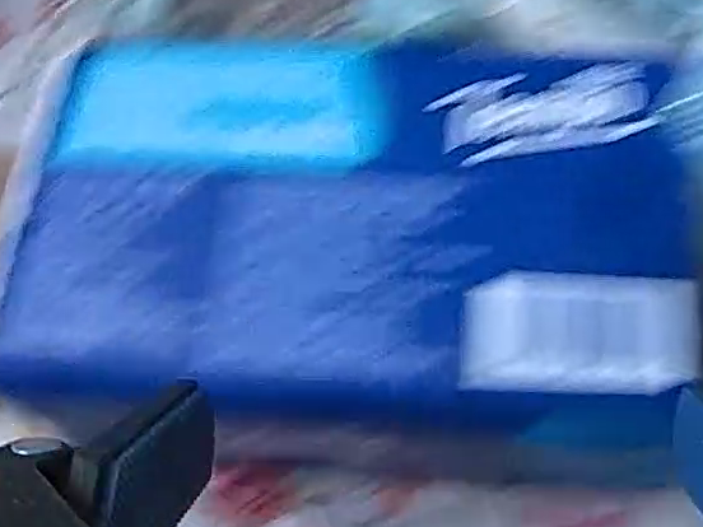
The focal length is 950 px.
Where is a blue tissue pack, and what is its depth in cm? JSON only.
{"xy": [410, 257], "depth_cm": 18.6}
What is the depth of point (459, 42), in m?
0.222
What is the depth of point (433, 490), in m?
0.217
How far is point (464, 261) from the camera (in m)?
0.185
